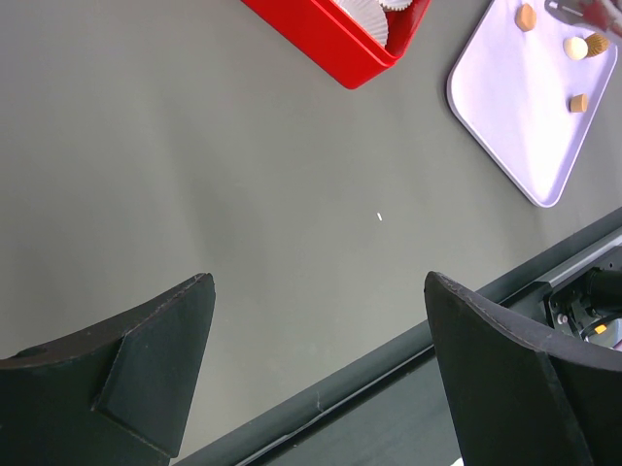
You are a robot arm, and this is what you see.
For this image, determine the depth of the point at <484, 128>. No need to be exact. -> 17 in, roughly.
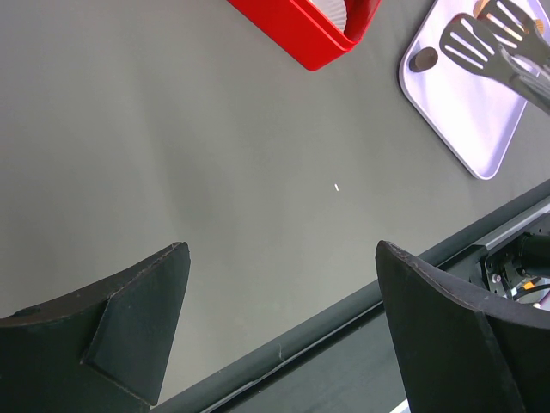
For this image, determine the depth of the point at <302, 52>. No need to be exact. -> 12 in, roughly.
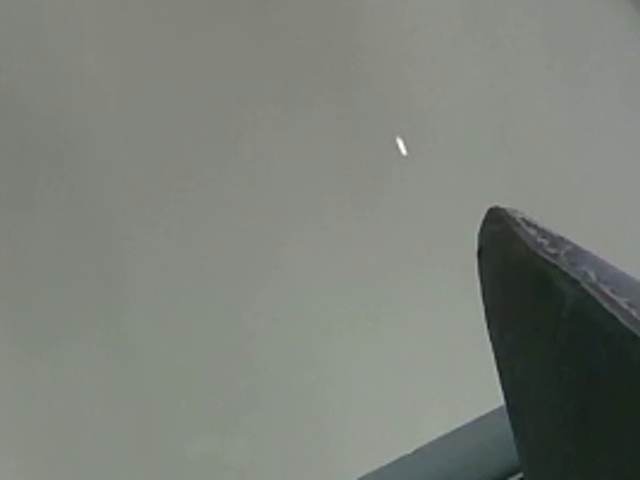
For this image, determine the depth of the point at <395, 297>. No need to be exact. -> 15 in, roughly.
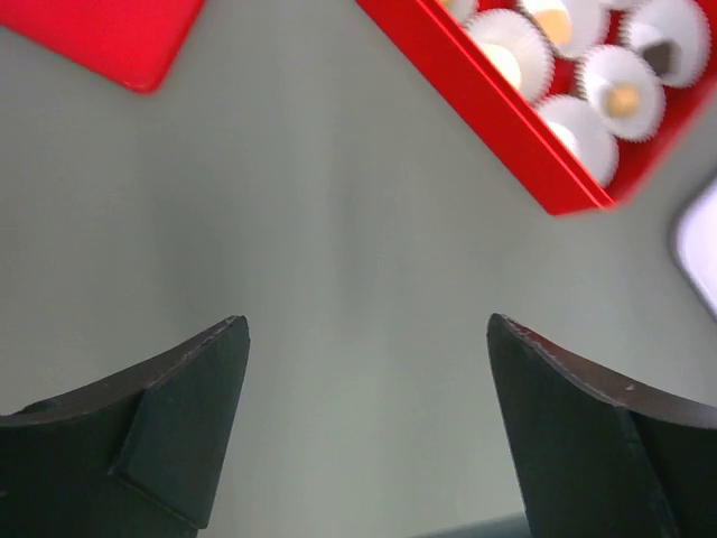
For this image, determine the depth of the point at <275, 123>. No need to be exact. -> 12 in, roughly.
